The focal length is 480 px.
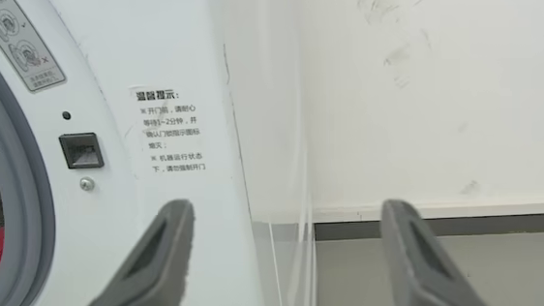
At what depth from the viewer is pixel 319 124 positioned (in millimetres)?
912

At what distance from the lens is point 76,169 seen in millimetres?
300

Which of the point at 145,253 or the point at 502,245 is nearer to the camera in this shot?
the point at 145,253

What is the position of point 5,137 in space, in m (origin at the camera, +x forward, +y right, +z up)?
(0.294, -0.163, 0.009)

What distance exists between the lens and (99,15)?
0.781 ft

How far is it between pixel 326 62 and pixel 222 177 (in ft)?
2.083

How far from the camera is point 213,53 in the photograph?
24.1 centimetres

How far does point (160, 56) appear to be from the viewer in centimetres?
24.3

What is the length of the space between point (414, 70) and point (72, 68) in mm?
688

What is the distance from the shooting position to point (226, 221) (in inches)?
11.05

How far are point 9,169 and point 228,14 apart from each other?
6.76 inches

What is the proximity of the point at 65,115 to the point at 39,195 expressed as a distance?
65 millimetres

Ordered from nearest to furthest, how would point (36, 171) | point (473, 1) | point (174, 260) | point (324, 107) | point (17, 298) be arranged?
point (174, 260) → point (36, 171) → point (17, 298) → point (473, 1) → point (324, 107)

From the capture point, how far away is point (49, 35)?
26.5 centimetres

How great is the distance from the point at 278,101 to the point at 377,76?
46.3cm

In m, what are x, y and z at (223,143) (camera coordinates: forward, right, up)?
(0.260, -0.026, 0.005)

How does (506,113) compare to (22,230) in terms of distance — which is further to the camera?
(506,113)

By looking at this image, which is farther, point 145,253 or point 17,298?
point 17,298

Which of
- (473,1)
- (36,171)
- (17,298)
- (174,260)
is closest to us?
(174,260)

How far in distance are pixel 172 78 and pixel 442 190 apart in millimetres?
789

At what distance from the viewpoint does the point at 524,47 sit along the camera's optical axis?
80.9 centimetres

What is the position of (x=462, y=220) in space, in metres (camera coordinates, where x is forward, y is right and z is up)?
(0.937, 0.377, -0.133)

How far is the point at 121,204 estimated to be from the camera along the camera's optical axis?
306 mm
